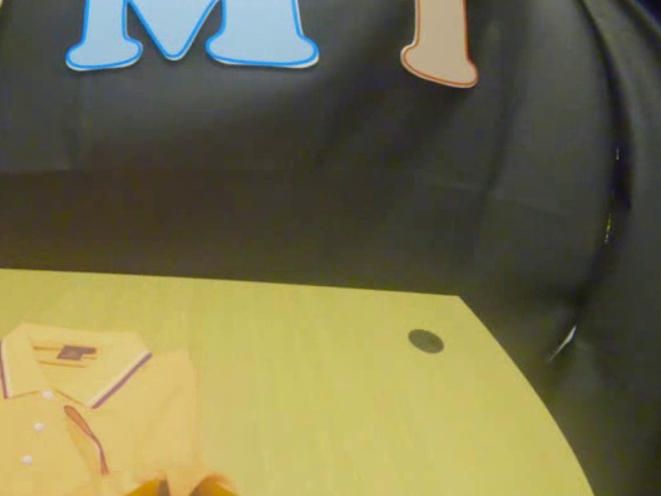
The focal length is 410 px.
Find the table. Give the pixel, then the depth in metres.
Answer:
(375, 452), 0.328 metres

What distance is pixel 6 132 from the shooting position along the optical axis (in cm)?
41.7

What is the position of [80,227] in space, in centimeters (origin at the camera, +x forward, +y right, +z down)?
(49.5, -34.9, -4.3)

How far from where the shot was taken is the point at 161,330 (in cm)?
42.6

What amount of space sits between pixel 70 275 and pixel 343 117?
47.5 cm

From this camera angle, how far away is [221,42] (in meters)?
0.472

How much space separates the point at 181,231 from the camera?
1.776ft

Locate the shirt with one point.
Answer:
(35, 438)

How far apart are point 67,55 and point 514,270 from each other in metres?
0.824

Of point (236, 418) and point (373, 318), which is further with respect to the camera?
point (373, 318)

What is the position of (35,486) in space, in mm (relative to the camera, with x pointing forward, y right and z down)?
(187, -204, 203)

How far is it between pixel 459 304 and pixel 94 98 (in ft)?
2.145

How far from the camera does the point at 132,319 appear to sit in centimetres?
43.2

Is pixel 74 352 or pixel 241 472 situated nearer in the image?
pixel 241 472

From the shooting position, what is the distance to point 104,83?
445mm

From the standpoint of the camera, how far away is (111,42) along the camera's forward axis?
42.9 cm

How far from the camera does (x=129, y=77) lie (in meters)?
0.453

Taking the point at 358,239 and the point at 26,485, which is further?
the point at 358,239

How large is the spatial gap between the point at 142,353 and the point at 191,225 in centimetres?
24.2
